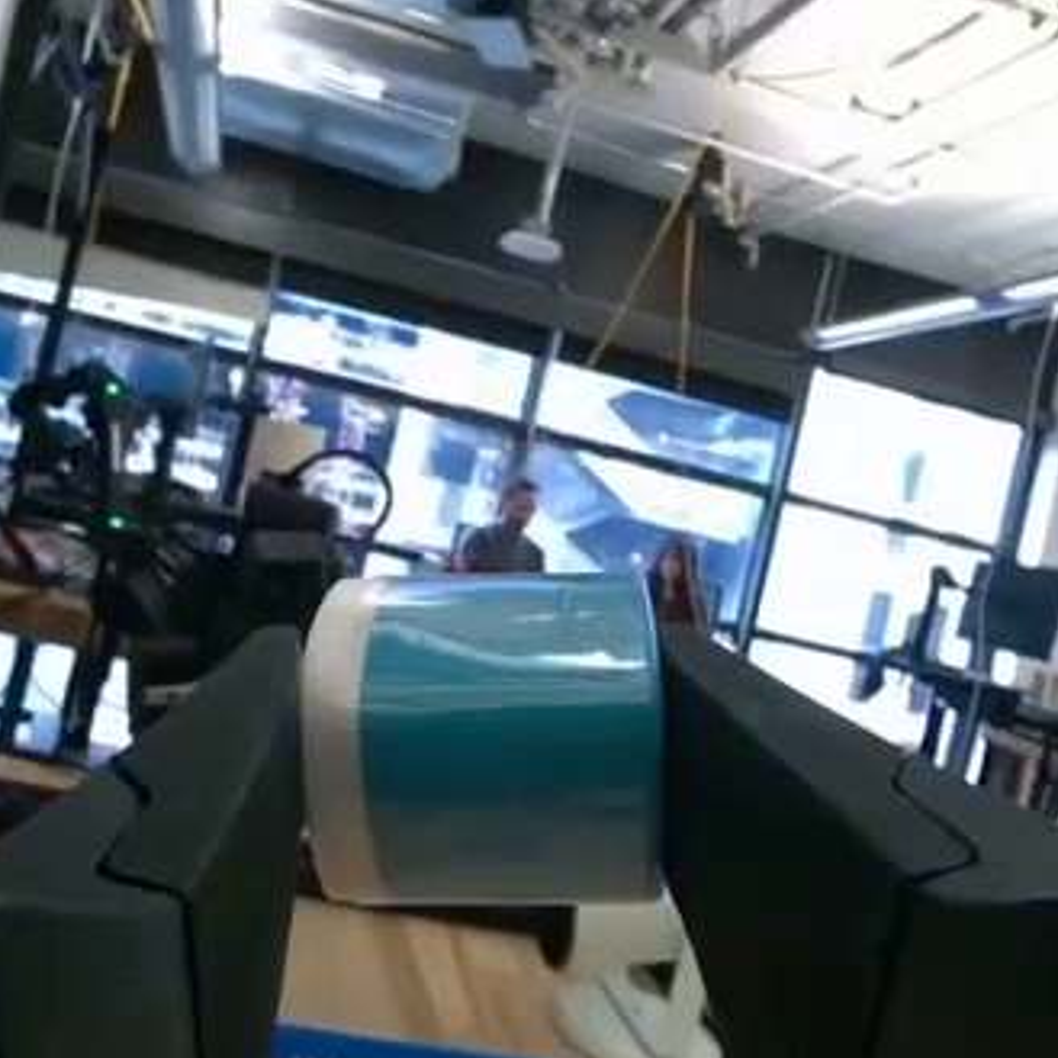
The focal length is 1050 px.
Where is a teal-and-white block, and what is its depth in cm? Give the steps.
Location: (480, 741)
Edge pixels: (482, 577), (482, 905)
Size in the image = 905 - 577 = 328 px
Actual size ≈ 3.3 cm
Distance = focal length · actual size / size in the image = 1050 · 3.3 / 328 = 10.6 cm
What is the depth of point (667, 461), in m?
4.60
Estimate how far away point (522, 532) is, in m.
4.49
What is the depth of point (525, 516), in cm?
454.5
